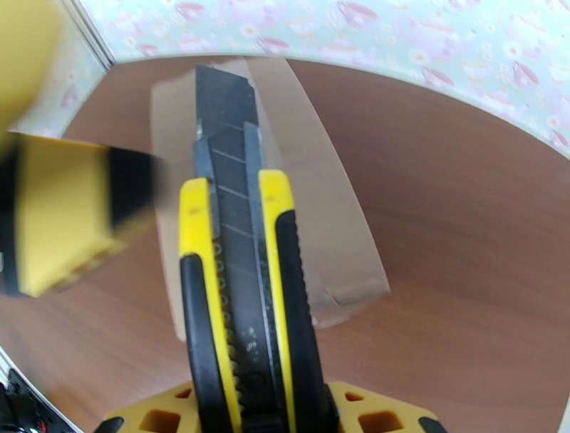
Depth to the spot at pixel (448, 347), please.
11.2 inches
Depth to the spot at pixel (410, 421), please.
2.4 inches
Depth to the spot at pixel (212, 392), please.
2.4 inches
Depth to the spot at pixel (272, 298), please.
2.7 inches
